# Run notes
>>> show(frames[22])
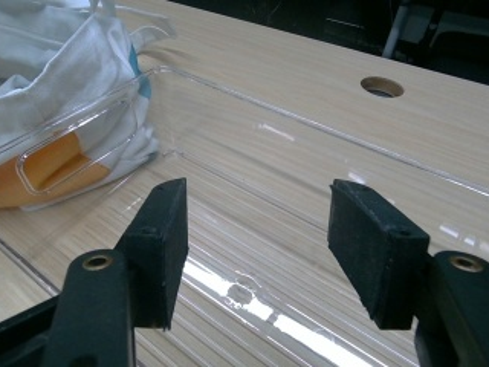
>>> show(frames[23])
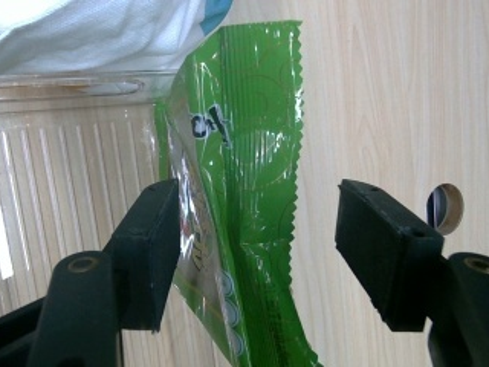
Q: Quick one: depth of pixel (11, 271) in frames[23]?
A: 7.7 inches
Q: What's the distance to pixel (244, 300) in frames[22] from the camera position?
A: 7.8 inches
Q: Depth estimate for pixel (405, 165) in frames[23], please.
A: 11.8 inches
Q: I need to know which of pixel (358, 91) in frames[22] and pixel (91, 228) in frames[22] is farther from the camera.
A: pixel (358, 91) in frames[22]
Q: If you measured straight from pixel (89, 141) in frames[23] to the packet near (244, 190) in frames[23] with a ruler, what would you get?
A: 6.0 inches
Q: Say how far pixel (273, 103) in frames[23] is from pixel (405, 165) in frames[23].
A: 9.8 inches
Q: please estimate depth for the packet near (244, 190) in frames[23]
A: 3.7 inches
